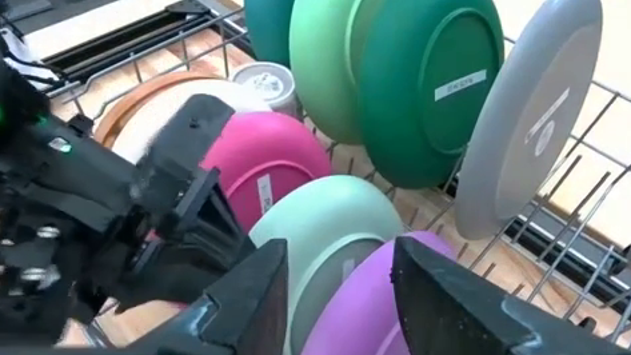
Q: Estimate how far from the lens point column 498, row 219 is.
Options: 436 mm | 236 mm
A: 436 mm
Q: Based on this photo, what's the distance between point column 422, row 100 and point column 374, row 158?
Options: 50 mm | 171 mm | 114 mm | 75 mm
A: 75 mm
Q: how far away is point column 166, row 119 from point column 498, row 219
Options: 484 mm | 329 mm
A: 329 mm
Q: Say the depth of point column 43, row 262.
Options: 180 mm | 617 mm | 1144 mm | 333 mm
A: 180 mm
Q: Please compare point column 271, row 247 and point column 426, row 142 and say which is nearer to the camera.
Options: point column 271, row 247 | point column 426, row 142
A: point column 271, row 247
